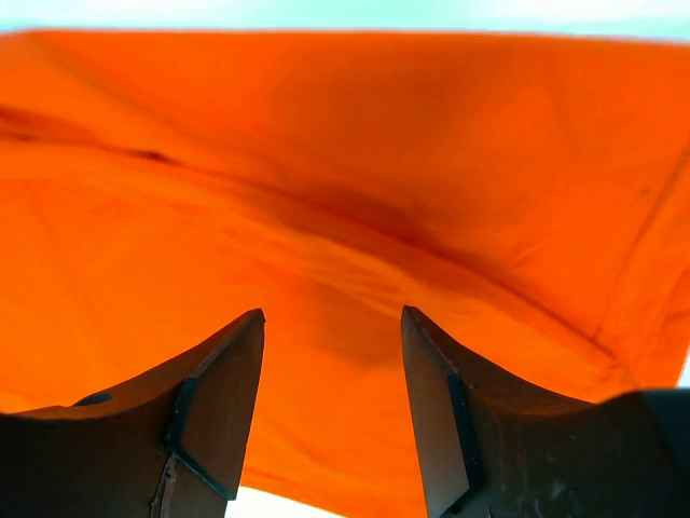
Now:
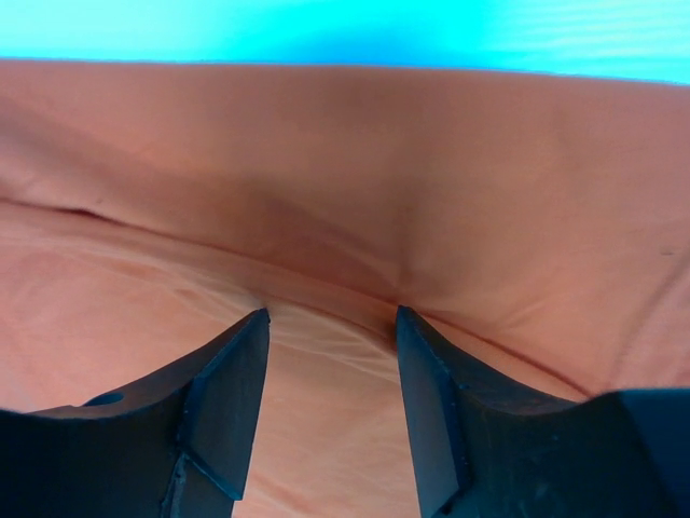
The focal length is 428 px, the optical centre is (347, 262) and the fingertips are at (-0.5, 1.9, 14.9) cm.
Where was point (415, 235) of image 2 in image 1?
[430, 177]
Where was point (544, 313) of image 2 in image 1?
[543, 254]
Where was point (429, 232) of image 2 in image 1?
[442, 174]
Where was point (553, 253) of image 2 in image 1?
[548, 195]
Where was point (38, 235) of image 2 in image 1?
[113, 179]
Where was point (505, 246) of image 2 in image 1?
[507, 188]
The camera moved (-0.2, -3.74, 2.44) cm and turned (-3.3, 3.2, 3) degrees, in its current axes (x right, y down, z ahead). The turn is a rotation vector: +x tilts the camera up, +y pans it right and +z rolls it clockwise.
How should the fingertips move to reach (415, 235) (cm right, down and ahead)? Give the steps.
Same point in image 1: (430, 177)
Lens distortion: small
Without the rotation = (430, 177) rotated by (3.3, -3.2, -3) degrees = (401, 148)
Parallax in y = 148 − 235 = -87 px
Pixels from centre = 148 − 262 = -114 px
Depth = (focal length × move down − pixels from centre × move ahead) / parallax = (428 × (-3.74) − (-114) × 2.44) / (-87) = (-1600.72 − (-278.16)) / (-87) = -1322.56 / (-87) = 15.2 cm
Right of the camera = (x − centre x) × depth / focal length = (415 − 347) × 15.2 / 428 = 2.4 cm
Down from the camera = (y − centre y) × depth / focal length = (235 − 262) × 15.2 / 428 = -1.0 cm
Offset = (right, down, depth) − fingertips = (2.4, -1.0, 15.2) − (-0.5, 1.9, 14.9) = (2.9, -2.9, 0.3) cm
Between the fingers? no
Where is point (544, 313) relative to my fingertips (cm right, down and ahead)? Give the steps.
Same point in image 1: (543, 254)
Lens distortion: small
Without the rotation = (543, 254) rotated by (3.3, -3.2, -3) degrees = (514, 220)
Parallax in y = 220 − 313 = -93 px
Pixels from centre = 220 − 262 = -42 px
Depth = (focal length × move down − pixels from centre × move ahead) / parallax = (428 × (-3.74) − (-42) × 2.44) / (-93) = (-1600.72 − (-102.48)) / (-93) = -1498.24 / (-93) = 16.1 cm
Right of the camera = (x − centre x) × depth / focal length = (544 − 347) × 16.1 / 428 = 7.4 cm
Down from the camera = (y − centre y) × depth / focal length = (313 − 262) × 16.1 / 428 = 1.9 cm
Offset = (right, down, depth) − fingertips = (7.4, 1.9, 16.1) − (-0.5, 1.9, 14.9) = (7.9, 0.0, 1.2) cm
Between the fingers? no
